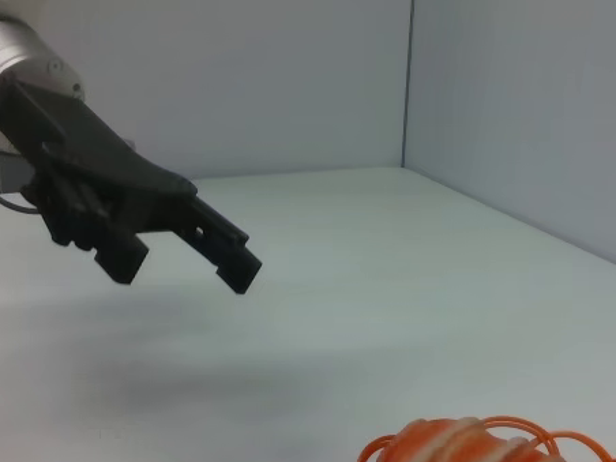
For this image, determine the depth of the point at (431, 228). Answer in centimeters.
Around 77.9 centimeters.
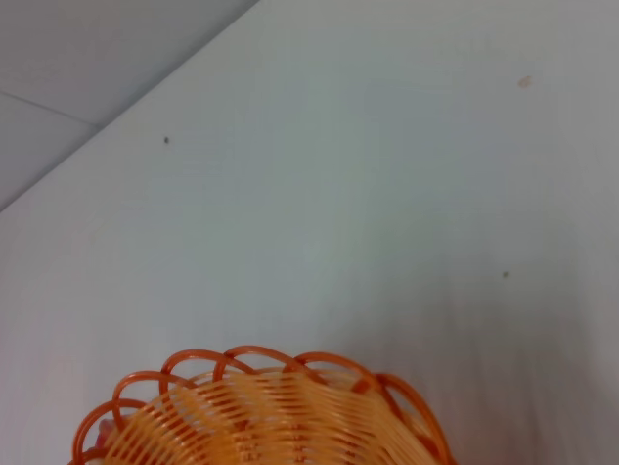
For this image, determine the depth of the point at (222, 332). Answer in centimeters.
Around 36.2 centimeters.
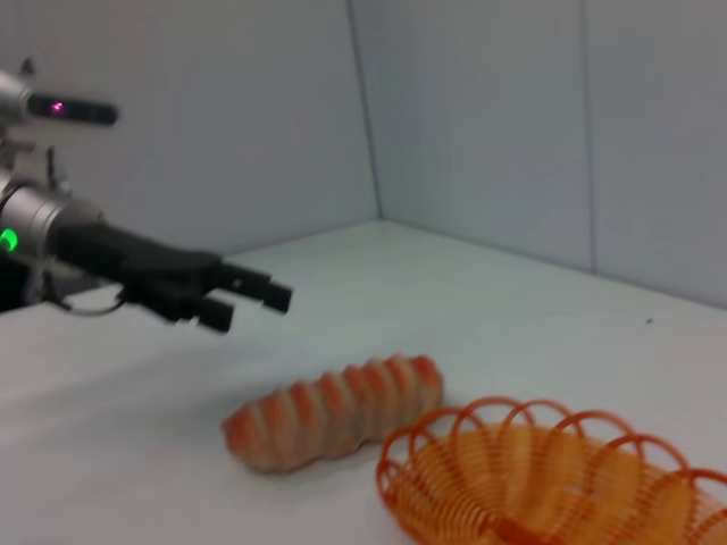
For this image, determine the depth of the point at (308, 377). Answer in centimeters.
Around 54.5 centimeters.
